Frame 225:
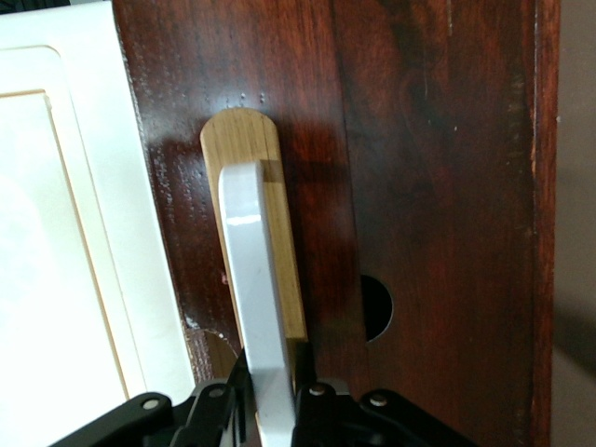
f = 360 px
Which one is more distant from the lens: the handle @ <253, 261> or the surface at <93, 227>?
The surface at <93, 227>.
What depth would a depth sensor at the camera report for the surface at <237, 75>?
137 mm.
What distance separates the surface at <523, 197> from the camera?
188 mm.
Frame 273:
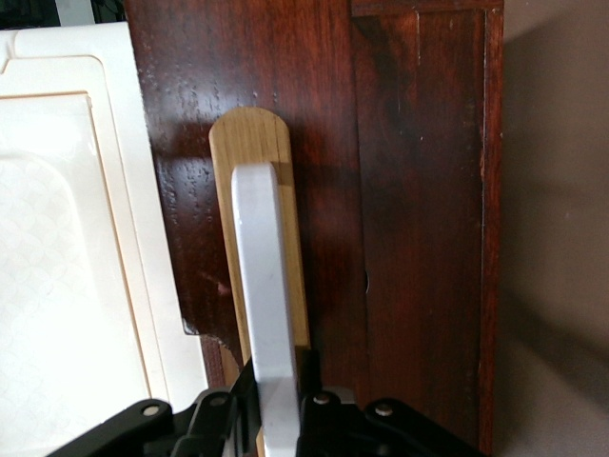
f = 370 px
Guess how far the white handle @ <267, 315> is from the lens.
124 mm.
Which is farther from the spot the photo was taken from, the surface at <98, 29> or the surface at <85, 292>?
The surface at <85, 292>.
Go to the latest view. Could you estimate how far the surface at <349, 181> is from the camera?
146 mm.
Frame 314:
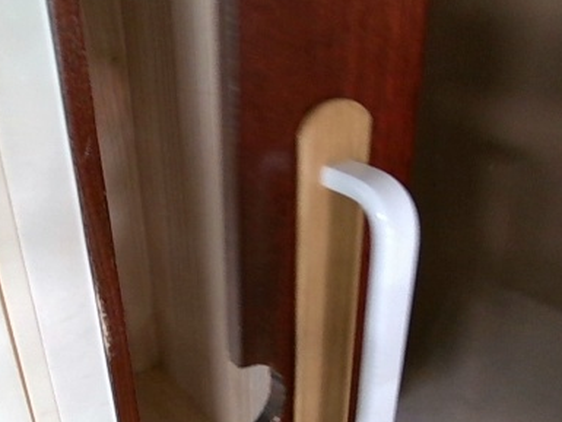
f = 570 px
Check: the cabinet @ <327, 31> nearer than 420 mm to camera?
Yes.
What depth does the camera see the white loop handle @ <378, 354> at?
194 mm.
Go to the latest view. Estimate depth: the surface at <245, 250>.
187 mm.
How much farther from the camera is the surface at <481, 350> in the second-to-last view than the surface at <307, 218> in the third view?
70 mm.
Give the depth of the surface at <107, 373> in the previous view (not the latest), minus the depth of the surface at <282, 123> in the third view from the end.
113 mm.
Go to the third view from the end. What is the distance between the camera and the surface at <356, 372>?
164 mm.
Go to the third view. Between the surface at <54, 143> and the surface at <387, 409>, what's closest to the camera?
The surface at <387, 409>.
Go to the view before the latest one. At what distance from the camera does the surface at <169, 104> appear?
139 mm.
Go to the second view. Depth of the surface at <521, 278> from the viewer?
230 mm.
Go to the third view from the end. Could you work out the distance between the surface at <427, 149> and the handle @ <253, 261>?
115 mm.
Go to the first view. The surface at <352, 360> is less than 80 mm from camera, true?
No.
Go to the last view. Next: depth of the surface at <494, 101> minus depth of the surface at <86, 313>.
41 mm.
